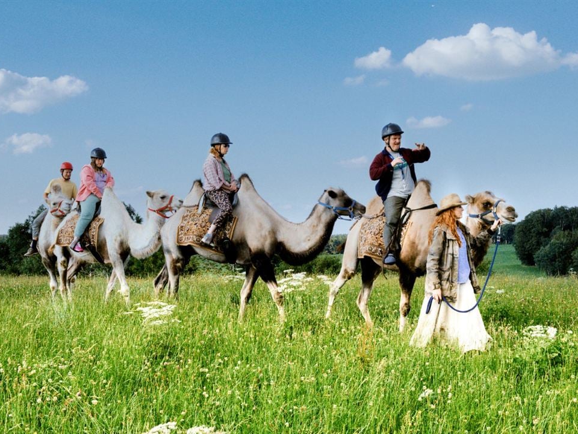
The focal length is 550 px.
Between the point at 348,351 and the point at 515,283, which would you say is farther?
the point at 515,283

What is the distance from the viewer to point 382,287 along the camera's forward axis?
44.9ft

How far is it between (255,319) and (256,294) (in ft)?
9.39

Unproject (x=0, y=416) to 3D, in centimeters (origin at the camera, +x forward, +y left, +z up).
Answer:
(464, 244, -169)

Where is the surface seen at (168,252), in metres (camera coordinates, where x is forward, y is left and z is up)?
(10.25, 2.24, -0.66)

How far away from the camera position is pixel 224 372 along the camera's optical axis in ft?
18.3

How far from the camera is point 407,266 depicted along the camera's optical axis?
8.21 metres

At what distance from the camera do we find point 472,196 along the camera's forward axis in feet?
25.9

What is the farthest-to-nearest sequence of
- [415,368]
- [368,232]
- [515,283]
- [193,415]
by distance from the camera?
[515,283], [368,232], [415,368], [193,415]

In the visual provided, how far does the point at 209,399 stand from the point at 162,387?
0.59m

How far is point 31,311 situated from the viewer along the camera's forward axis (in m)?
9.07

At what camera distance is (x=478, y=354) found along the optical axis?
6.53 metres

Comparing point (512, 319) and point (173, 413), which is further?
point (512, 319)

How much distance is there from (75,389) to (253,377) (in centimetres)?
166

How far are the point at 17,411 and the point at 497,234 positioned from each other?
622 cm

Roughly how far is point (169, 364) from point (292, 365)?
130cm

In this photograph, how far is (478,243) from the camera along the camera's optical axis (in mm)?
7803

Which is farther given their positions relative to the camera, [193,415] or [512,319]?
[512,319]

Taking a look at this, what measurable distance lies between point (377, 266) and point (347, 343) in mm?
2700

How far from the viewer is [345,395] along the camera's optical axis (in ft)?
15.9

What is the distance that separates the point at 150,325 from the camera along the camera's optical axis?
7.01 meters

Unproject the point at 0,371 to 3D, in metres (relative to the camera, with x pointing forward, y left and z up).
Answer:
(5.69, 2.98, -1.59)

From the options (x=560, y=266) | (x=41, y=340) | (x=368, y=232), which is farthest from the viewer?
(x=560, y=266)
